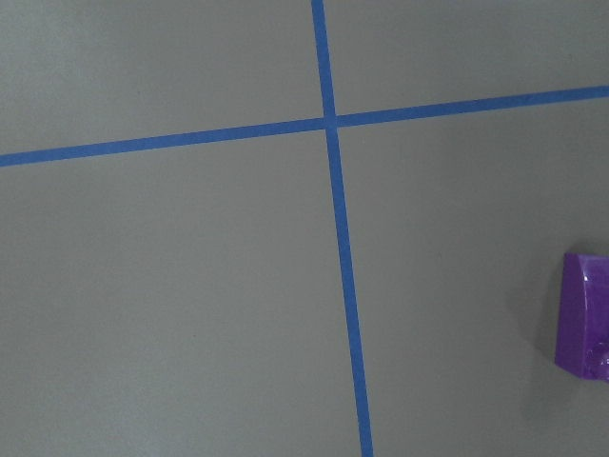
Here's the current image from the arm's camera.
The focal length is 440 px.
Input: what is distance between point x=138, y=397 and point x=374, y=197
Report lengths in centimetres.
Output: 26.4 centimetres
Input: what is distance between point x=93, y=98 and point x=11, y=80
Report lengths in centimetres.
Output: 7.3 centimetres
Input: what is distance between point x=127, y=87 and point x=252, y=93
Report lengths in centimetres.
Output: 10.6 centimetres
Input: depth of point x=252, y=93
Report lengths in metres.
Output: 0.374 metres
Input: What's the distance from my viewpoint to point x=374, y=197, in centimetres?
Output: 37.4 centimetres
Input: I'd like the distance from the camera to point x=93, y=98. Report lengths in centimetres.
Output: 37.6 centimetres
